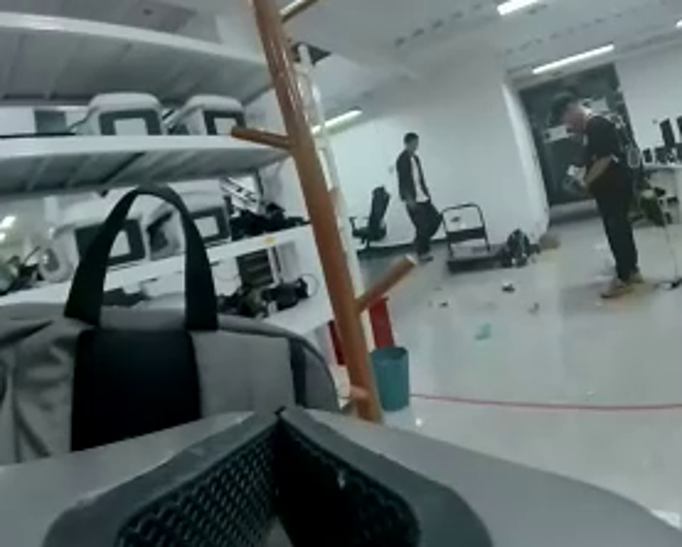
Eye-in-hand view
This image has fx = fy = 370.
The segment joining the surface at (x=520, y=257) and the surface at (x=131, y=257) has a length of 13.8 ft.
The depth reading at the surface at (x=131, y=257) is 3.5 ft.
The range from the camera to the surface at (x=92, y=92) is 4.1 ft.
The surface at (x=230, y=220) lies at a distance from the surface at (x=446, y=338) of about 5.7 ft.
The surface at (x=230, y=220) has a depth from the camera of 5.5 ft.
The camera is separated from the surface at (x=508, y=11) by 8.4 ft.
